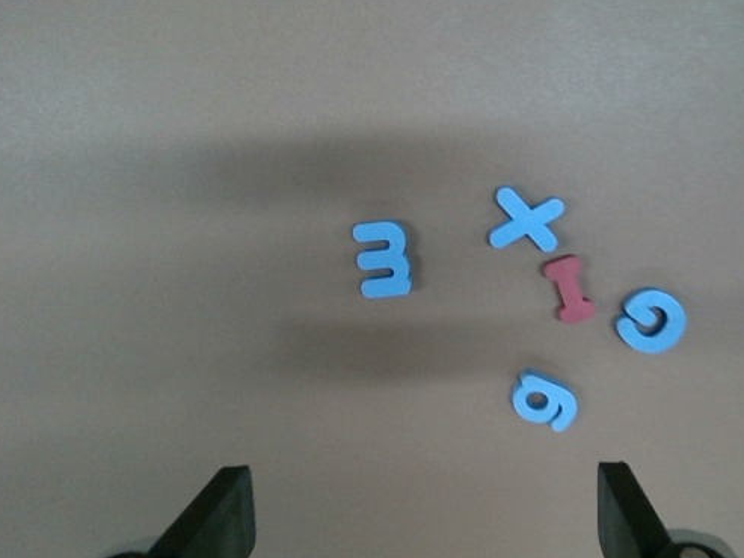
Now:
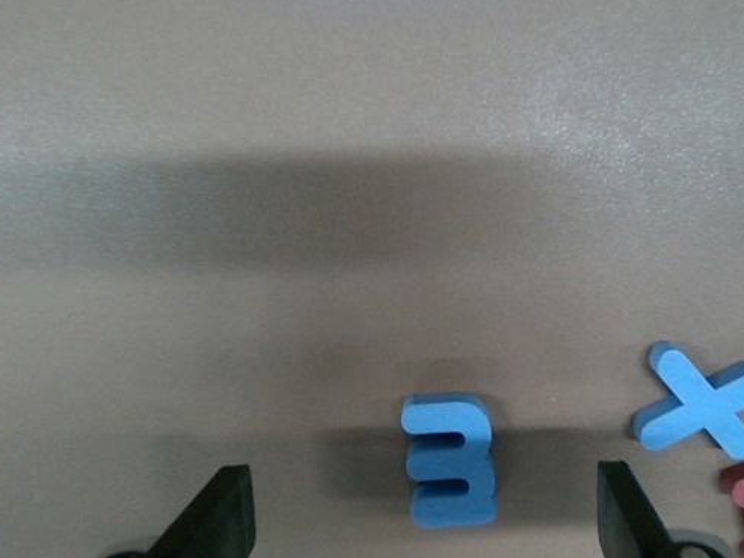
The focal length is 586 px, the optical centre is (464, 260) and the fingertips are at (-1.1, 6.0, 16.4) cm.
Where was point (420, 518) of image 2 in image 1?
[366, 292]
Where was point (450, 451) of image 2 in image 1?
[382, 251]
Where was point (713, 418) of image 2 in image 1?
[531, 227]
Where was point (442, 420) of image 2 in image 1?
[376, 232]
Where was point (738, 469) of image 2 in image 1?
[550, 261]
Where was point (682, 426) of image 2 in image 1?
[514, 233]
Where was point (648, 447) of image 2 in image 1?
[495, 245]
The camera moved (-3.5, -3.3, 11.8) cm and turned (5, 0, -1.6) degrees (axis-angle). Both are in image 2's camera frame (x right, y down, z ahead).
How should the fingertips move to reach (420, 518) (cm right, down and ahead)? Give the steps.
Match in image 1: (366, 292)
Lens distortion: small
Corrected for the turn = (366, 292) rotated by (-5, 0, 1.6) degrees = (364, 341)
Disparity in y = 341 - 518 = -177 px
Pixels from centre = 341 - 260 = 81 px
Depth = (focal length * move down - pixels from centre * move ahead) / disparity = (586 * (-3.3) - 81 * 11.8) / (-177) = (-1933.8 - 955.8) / (-177) = -2889.6 / (-177) = 16.3 cm
Right of the camera = (x - centre x) * depth / focal length = (420 - 464) * 16.3 / 586 = -1.2 cm
Down from the camera = (y - centre y) * depth / focal length = (518 - 260) * 16.3 / 586 = 7.2 cm
From the fingertips = (right, down, depth) - fingertips = (-1.2, 7.2, 16.3) - (-1.1, 6.0, 16.4) = (-0.1, 1.2, -0.1) cm
Would closing now pinch that exact spot? maybe
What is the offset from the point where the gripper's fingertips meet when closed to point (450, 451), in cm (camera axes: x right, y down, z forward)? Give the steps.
Match in image 1: (382, 251)
Lens distortion: small
Corrected for the turn = (382, 251) rotated by (-5, 0, 1.6) degrees = (381, 300)
Disparity in y = 300 - 451 = -151 px
Pixels from centre = 300 - 260 = 40 px
Depth = (focal length * move down - pixels from centre * move ahead) / disparity = (586 * (-3.3) - 40 * 11.8) / (-151) = (-1933.8 - 472) / (-151) = -2405.8 / (-151) = 15.9 cm
Right of the camera = (x - centre x) * depth / focal length = (450 - 464) * 15.9 / 586 = -0.4 cm
Down from the camera = (y - centre y) * depth / focal length = (451 - 260) * 15.9 / 586 = 5.2 cm
From the fingertips = (right, down, depth) - fingertips = (-0.4, 5.2, 15.9) - (-1.1, 6.0, 16.4) = (0.7, -0.8, -0.5) cm
Would closing now pinch that exact spot? yes
